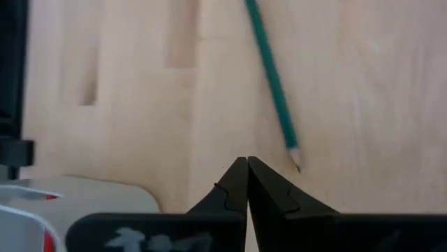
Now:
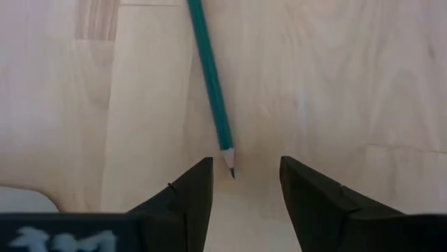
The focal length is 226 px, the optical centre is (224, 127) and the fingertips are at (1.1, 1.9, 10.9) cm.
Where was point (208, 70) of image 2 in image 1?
[273, 84]
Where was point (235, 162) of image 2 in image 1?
[301, 160]
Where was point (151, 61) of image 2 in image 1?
[226, 83]
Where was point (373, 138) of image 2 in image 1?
[425, 133]
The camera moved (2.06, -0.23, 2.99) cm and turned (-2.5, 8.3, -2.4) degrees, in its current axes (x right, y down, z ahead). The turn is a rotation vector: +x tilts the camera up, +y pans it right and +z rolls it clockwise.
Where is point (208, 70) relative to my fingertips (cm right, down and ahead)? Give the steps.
Same point in image 1: (273, 84)
Lens distortion: small
Without the rotation = (273, 84) rotated by (2.5, -8.3, 2.4) degrees = (242, 76)
Parallax in x = 242 - 208 = 34 px
Pixels from centre = 242 - 224 = 18 px
Depth = (focal length * move right - pixels from centre * move ahead) / parallax = (226 * 2.06 - 18 * 2.99) / 34 = (465.56 - 53.82) / 34 = 411.74 / 34 = 12.1 cm
Right of the camera = (x - centre x) * depth / focal length = (208 - 224) * 12.1 / 226 = -0.9 cm
Down from the camera = (y - centre y) * depth / focal length = (70 - 127) * 12.1 / 226 = -3.1 cm
Offset = (right, down, depth) - fingertips = (-0.9, -3.1, 12.1) - (1.1, 1.9, 10.9) = (-2.0, -5.0, 1.2) cm
Between the fingers? no
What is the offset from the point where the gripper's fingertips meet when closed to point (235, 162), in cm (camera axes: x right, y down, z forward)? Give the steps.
Same point in image 1: (301, 160)
Lens distortion: small
Without the rotation = (301, 160) rotated by (2.5, -8.3, 2.4) degrees = (264, 151)
Parallax in x = 264 - 235 = 29 px
Pixels from centre = 264 - 224 = 40 px
Depth = (focal length * move right - pixels from centre * move ahead) / parallax = (226 * 2.06 - 40 * 2.99) / 29 = (465.56 - 119.6) / 29 = 345.96 / 29 = 11.9 cm
Right of the camera = (x - centre x) * depth / focal length = (235 - 224) * 11.9 / 226 = 0.6 cm
Down from the camera = (y - centre y) * depth / focal length = (162 - 127) * 11.9 / 226 = 1.8 cm
Offset = (right, down, depth) - fingertips = (0.6, 1.8, 11.9) - (1.1, 1.9, 10.9) = (-0.5, -0.1, 1.0) cm
Between the fingers? maybe
